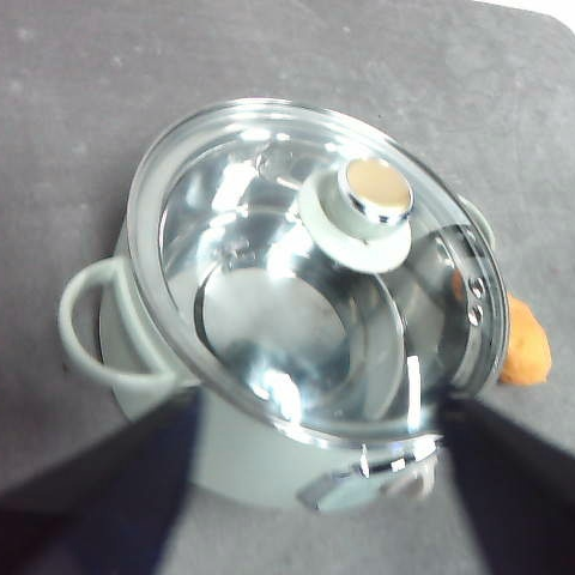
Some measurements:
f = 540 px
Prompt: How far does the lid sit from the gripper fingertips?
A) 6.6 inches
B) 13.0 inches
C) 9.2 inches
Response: B

